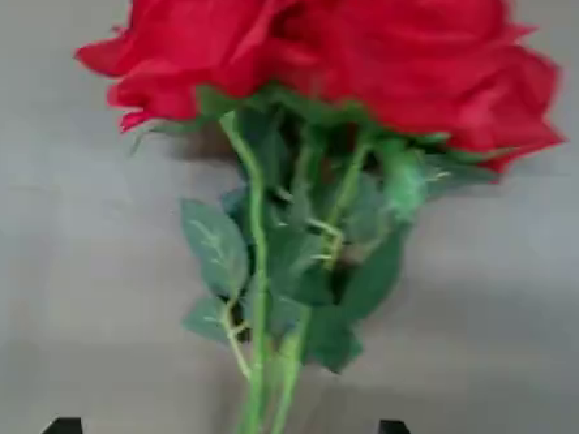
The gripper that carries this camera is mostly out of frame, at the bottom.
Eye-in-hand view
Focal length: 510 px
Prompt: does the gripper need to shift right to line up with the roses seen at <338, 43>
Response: yes

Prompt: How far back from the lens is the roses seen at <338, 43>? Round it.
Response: 18 centimetres

